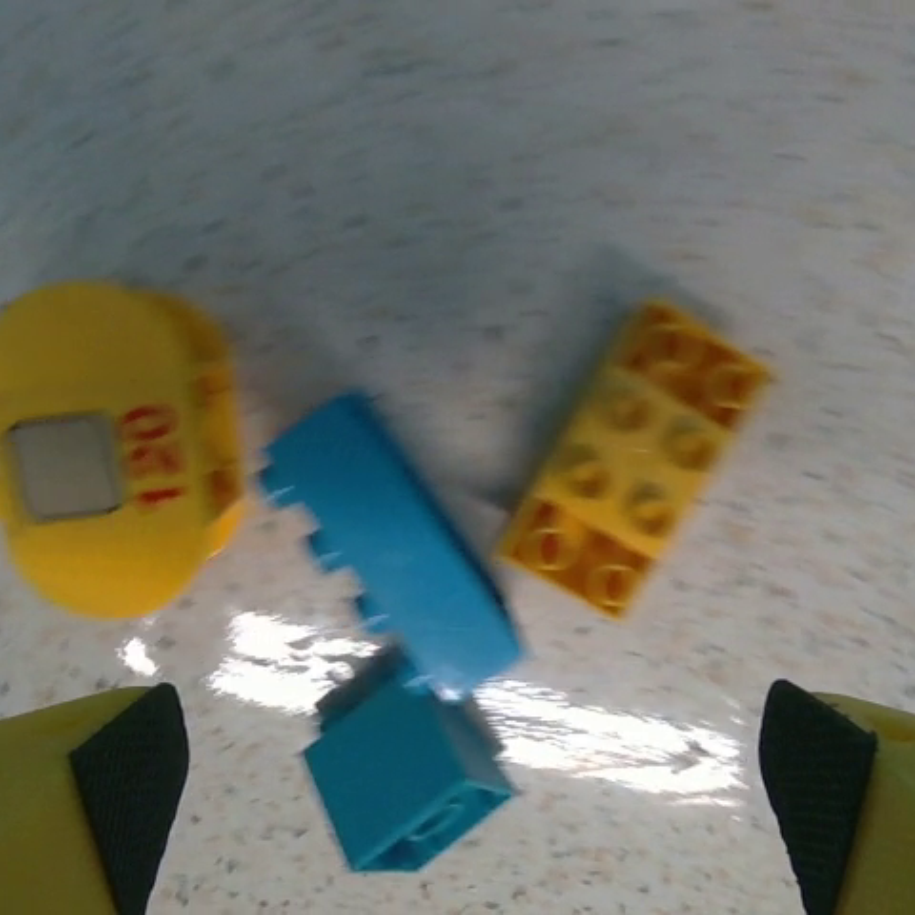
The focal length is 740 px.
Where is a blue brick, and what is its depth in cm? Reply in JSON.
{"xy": [433, 599], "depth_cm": 14.4}
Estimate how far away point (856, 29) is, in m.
0.164
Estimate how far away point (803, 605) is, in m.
0.184
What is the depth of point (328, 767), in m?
0.163
